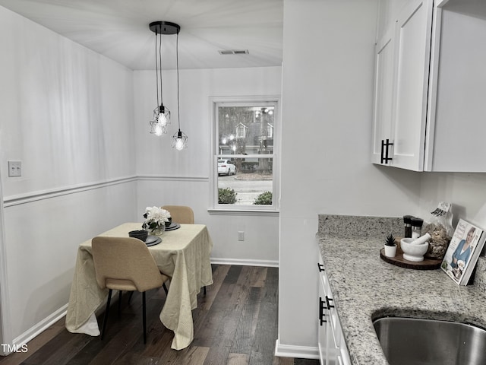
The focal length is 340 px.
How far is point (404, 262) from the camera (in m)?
1.61
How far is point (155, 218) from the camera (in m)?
2.83
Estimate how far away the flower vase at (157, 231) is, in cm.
290.0
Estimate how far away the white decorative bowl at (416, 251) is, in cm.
163.9
